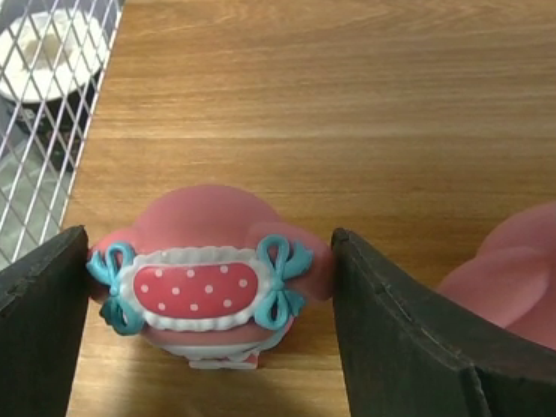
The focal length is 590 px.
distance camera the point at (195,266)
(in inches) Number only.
4.6

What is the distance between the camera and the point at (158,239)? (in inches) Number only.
4.8

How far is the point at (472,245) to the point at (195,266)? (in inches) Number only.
3.8

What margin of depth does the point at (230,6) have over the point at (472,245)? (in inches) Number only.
2.5

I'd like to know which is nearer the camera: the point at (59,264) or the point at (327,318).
point at (59,264)

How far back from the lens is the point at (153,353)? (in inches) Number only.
6.5

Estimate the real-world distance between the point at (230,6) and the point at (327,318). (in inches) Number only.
5.6

